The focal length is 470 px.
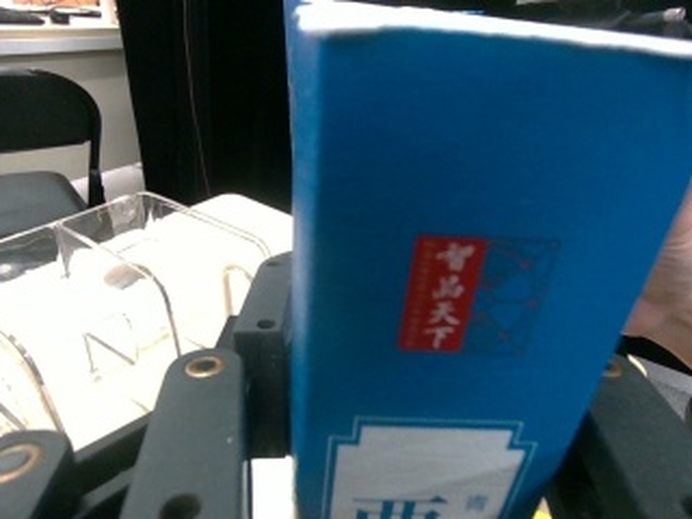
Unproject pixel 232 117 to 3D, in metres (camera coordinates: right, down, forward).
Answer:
(-0.346, -0.431, 1.410)

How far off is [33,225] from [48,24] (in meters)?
0.80

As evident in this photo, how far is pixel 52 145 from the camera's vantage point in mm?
951

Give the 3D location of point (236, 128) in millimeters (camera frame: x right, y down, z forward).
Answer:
(-335, -400, 1418)

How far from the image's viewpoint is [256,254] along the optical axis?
33.7 centimetres

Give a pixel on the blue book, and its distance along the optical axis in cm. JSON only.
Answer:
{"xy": [476, 269], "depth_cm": 5.2}

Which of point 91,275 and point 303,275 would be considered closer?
point 303,275

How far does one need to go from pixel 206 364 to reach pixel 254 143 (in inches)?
55.48

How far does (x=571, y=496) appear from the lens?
0.07 m

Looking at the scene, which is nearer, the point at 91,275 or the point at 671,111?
the point at 671,111

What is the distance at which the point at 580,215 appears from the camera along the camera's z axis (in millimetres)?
49

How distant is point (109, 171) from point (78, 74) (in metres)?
0.35

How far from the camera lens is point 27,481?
0.05 meters

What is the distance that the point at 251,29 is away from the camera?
1.26 metres

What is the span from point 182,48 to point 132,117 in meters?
0.47

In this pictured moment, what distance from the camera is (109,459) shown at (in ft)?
0.22

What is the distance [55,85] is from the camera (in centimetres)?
86.5

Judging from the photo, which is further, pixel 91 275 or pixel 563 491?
pixel 91 275
